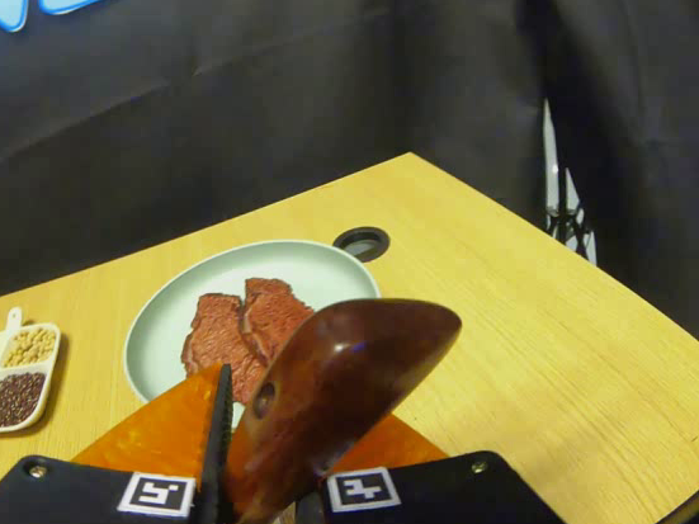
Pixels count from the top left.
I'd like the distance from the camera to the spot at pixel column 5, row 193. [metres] 0.414 m from the camera.
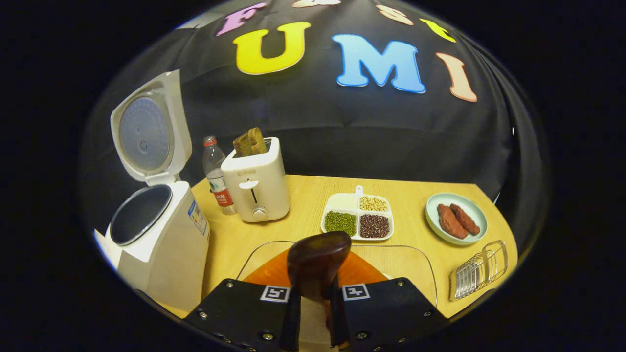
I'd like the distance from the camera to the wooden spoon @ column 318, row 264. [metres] 0.062 m from the camera.
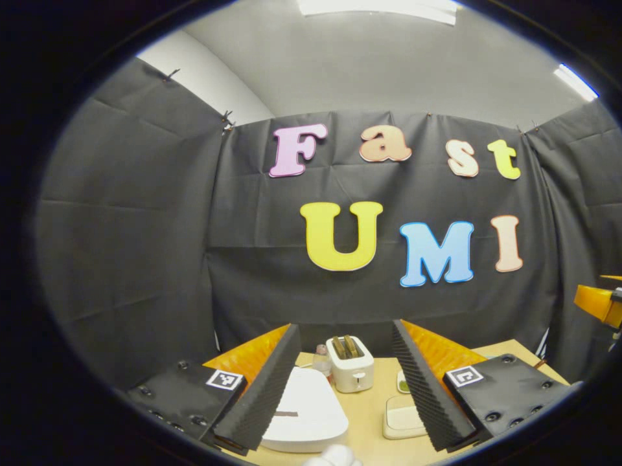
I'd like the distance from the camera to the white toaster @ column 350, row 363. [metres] 0.546 m from the camera.
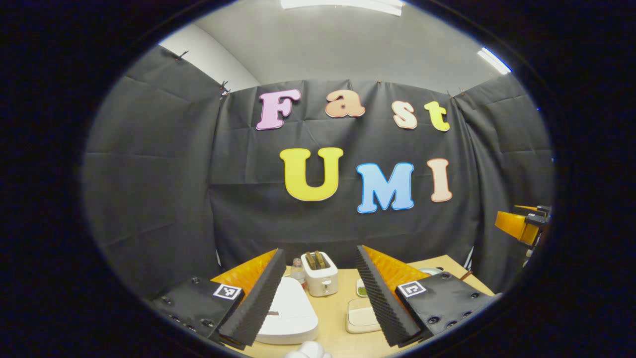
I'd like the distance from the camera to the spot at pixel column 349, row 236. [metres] 0.898 m from the camera.
